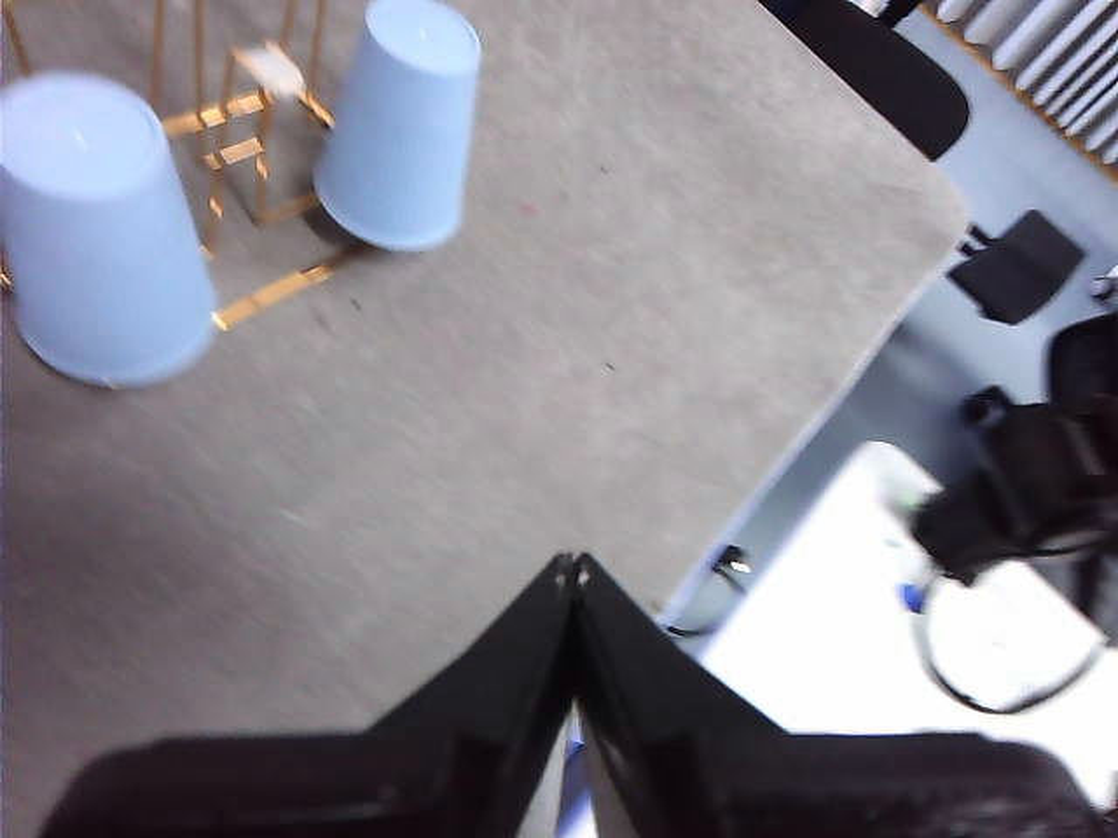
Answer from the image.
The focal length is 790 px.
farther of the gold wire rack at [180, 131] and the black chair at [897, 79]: the black chair
